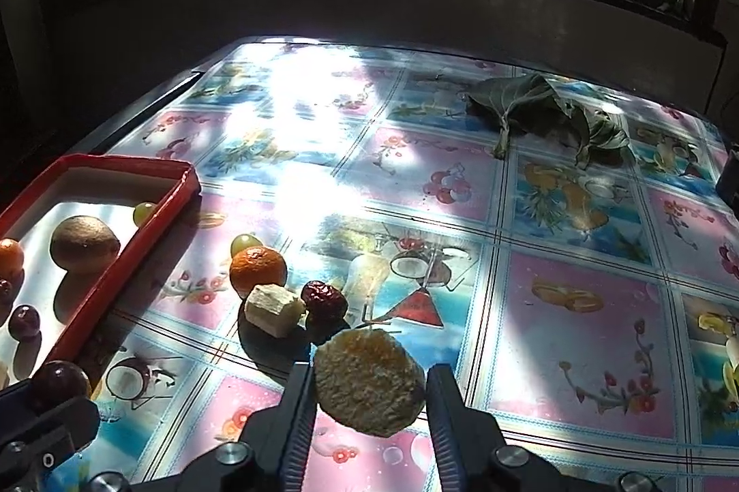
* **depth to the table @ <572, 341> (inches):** 9
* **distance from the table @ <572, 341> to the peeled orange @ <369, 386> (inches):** 7
